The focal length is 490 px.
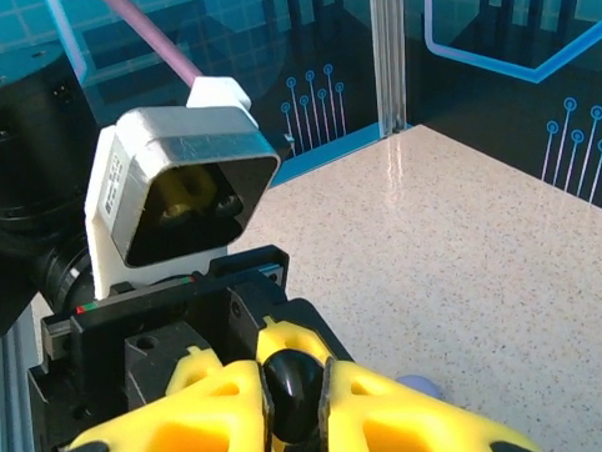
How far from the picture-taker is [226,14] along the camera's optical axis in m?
0.714

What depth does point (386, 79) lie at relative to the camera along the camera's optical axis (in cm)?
89.2

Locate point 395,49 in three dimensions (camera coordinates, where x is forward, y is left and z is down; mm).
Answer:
(860, -167, -314)

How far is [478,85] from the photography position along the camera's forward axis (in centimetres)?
74.9

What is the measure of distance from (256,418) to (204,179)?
0.073 metres

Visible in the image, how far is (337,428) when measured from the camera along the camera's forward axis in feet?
0.218

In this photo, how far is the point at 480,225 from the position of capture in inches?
25.77

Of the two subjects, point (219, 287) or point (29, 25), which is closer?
point (219, 287)

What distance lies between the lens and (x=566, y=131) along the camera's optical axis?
65.0cm

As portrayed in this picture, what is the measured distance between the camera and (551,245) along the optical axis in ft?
1.986

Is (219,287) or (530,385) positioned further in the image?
(530,385)

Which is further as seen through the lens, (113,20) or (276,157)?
(113,20)

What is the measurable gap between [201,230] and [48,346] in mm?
61

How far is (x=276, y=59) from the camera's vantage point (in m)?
0.788

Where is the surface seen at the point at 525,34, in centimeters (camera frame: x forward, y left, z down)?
(64.4, -29.8, -25.5)

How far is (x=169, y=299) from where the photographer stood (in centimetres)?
16.1

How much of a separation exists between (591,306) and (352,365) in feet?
1.743

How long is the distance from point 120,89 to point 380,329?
19.16 inches

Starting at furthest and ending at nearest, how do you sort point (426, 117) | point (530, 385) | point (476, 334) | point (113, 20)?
point (426, 117), point (113, 20), point (476, 334), point (530, 385)

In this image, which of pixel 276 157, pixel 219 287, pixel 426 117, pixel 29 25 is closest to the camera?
pixel 276 157

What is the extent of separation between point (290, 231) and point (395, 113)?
372 mm

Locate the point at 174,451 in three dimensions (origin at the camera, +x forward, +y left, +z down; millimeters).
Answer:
(71, 18, 32)

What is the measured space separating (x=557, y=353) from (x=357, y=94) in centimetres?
57.7
